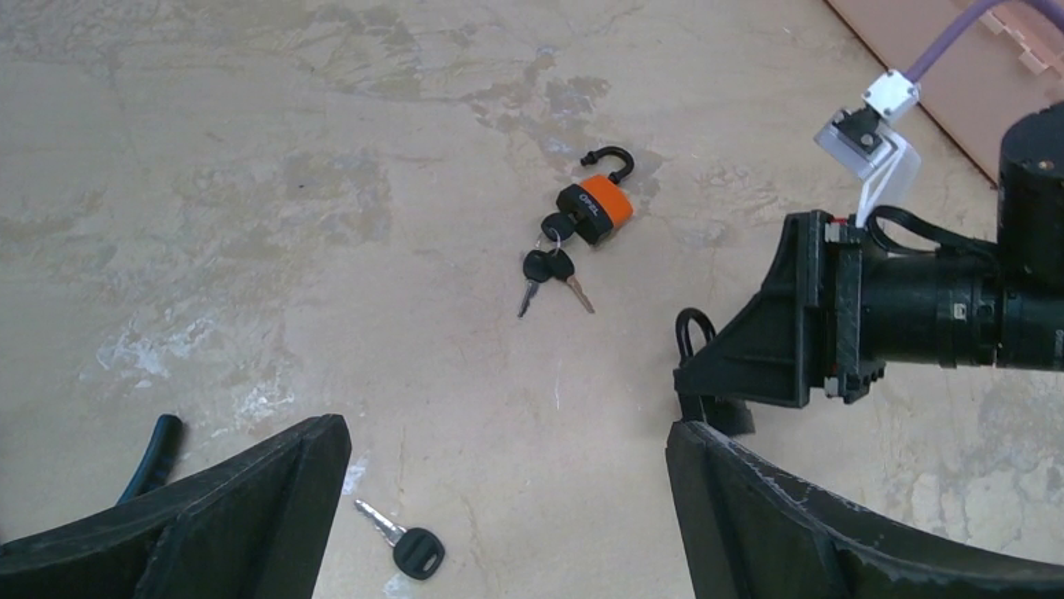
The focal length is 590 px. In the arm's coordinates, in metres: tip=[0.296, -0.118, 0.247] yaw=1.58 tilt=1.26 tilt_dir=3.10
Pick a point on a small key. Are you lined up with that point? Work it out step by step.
Small key: pixel (418, 552)
Where the gripper would land, going straight down: (458, 528)
Offset right in the picture ≈ -0.023 m
Offset up in the picture ≈ -0.015 m
Picture right, in the arm's axes = (cos(yaw), sin(yaw)) = (cos(1.58), sin(1.58)) = (-0.009, 1.000)
Picture up, in the arm's axes = (-sin(yaw), cos(yaw)) = (-1.000, -0.009)
Move = offset right × picture right + offset up × picture up = -0.023 × (-0.009, 1.000) + (-0.015) × (-1.000, -0.009) = (0.015, -0.023) m
New position = tip + move = (0.296, -0.118) + (0.015, -0.023) = (0.311, -0.141) m
Distance to move = √(0.015² + (-0.023)²) = 0.027 m
Lined up (within 0.02 m)? 0.027 ≥ 0.02, so no
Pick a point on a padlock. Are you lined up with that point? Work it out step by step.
Padlock: pixel (599, 206)
Where the gripper would land, going straight down: (458, 528)
Offset right in the picture ≈ 0.088 m
Offset up in the picture ≈ 0.225 m
Picture right, in the arm's axes = (cos(yaw), sin(yaw)) = (cos(1.58), sin(1.58)) = (-0.009, 1.000)
Picture up, in the arm's axes = (-sin(yaw), cos(yaw)) = (-1.000, -0.009)
Move = offset right × picture right + offset up × picture up = 0.088 × (-0.009, 1.000) + 0.225 × (-1.000, -0.009) = (-0.226, 0.086) m
New position = tip + move = (0.296, -0.118) + (-0.226, 0.086) = (0.070, -0.032) m
Distance to move = √((-0.226)² + 0.086²) = 0.242 m
Lined up (within 0.02 m)? 0.242 ≥ 0.02, so no
